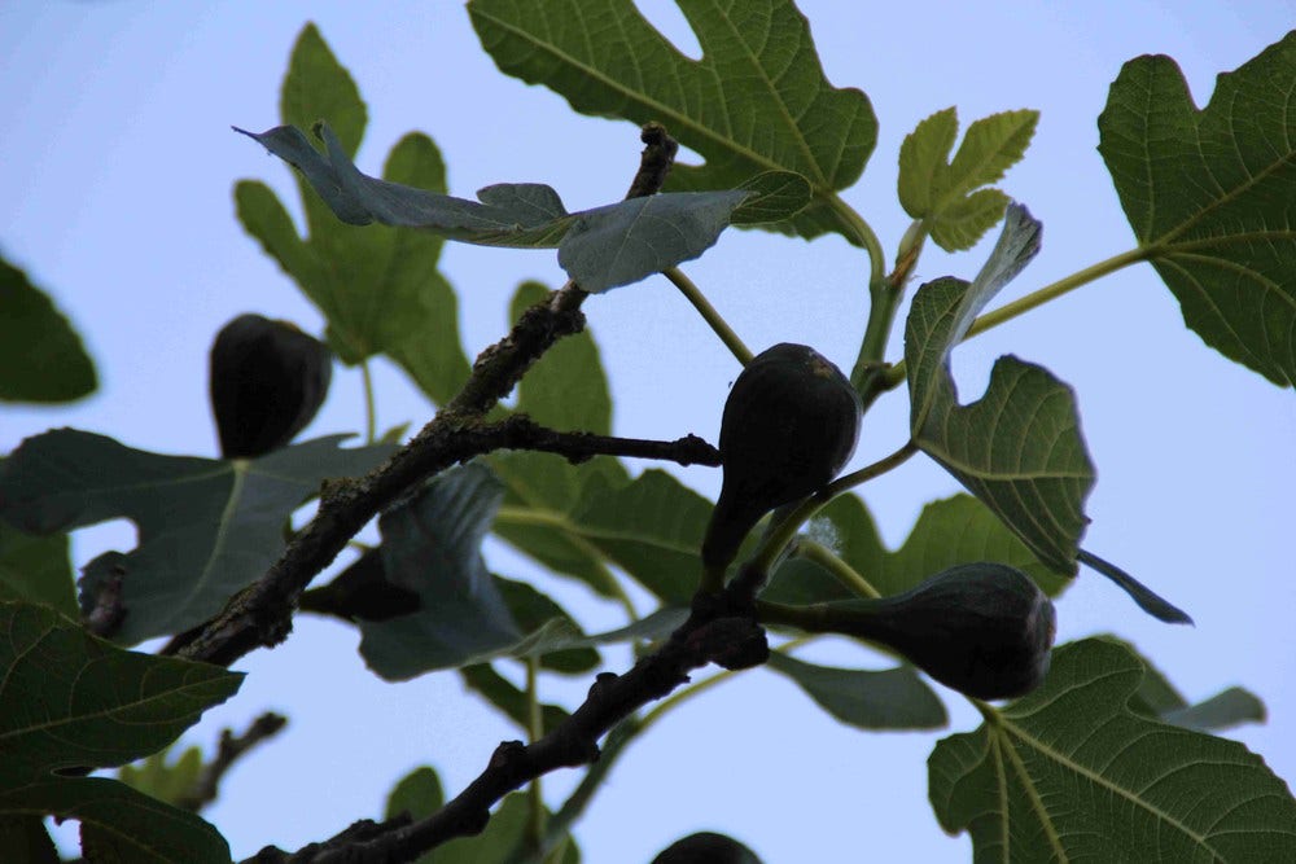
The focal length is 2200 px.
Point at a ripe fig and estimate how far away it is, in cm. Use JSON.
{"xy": [962, 628], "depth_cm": 59.9}
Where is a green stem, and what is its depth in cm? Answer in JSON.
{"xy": [1033, 301], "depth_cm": 68.0}
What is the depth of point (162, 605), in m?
0.611
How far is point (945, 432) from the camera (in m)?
0.610
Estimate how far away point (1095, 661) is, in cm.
68.9
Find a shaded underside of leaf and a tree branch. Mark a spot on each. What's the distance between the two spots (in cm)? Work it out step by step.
Shaded underside of leaf: at (517, 213), depth ≈ 59.3 cm
Tree branch: at (403, 466), depth ≈ 63.5 cm
Gap across the image ≈ 7.8 cm
Depth gap = 63.5 − 59.3 = 4.2 cm
Distance = √(gap across the image² + depth gap²) = √(7.8² + 4.2²) = 8.9 cm
